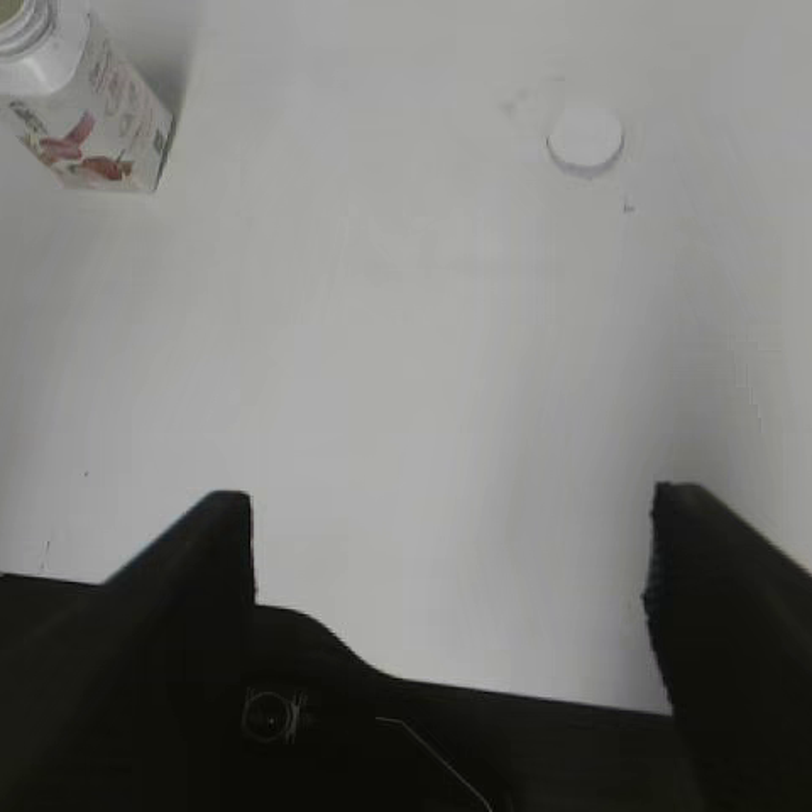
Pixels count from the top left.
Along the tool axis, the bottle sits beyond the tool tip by 326 mm.
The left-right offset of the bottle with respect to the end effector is 183 mm left.
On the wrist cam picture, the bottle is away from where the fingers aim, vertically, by 38 mm up.
